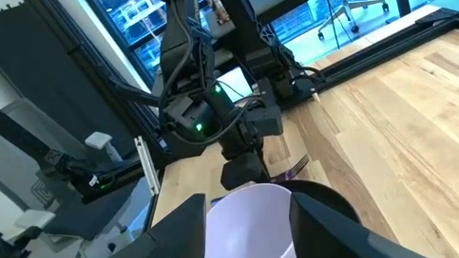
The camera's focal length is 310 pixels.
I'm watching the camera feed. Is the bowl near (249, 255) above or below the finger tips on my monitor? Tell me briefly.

In the picture, the bowl near (249, 255) is below the finger tips.

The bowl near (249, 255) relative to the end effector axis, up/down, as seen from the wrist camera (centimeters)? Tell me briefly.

Go 22.5 centimetres down.

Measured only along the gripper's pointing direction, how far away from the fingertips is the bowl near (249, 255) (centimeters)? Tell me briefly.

Around 25.0 centimetres forward.

